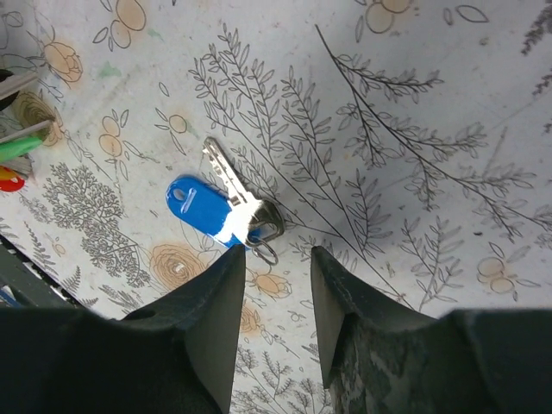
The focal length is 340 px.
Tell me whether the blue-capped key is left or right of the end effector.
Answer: left
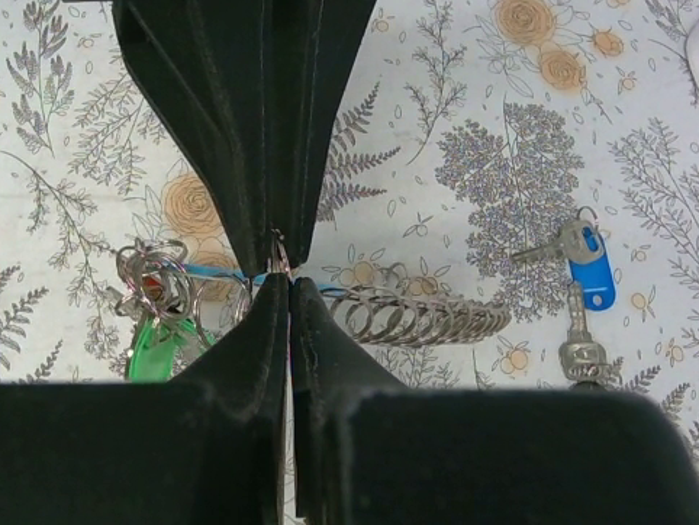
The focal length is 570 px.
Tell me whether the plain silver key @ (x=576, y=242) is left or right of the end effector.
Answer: right
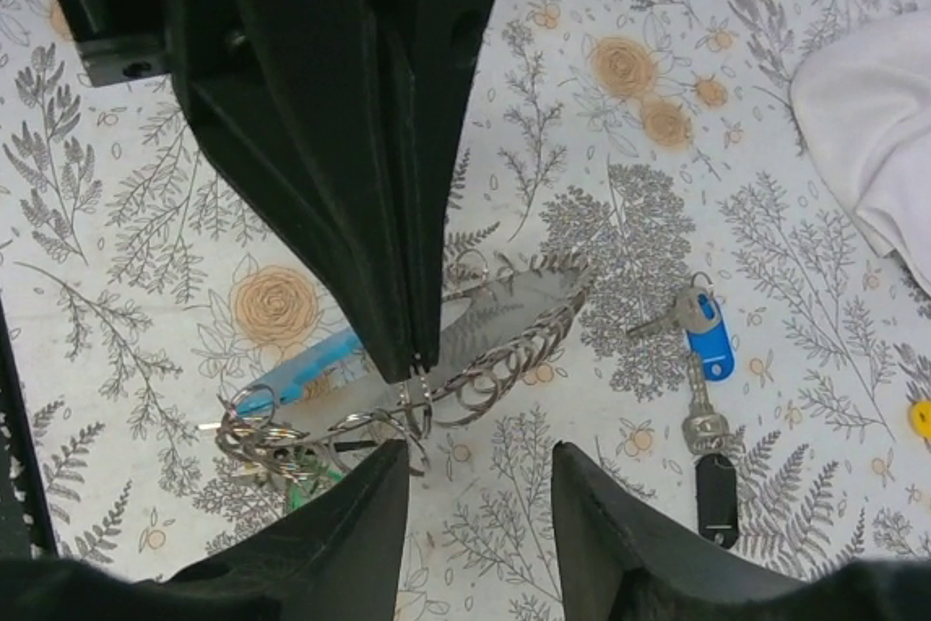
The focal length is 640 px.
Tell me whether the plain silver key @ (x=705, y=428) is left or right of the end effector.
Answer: right
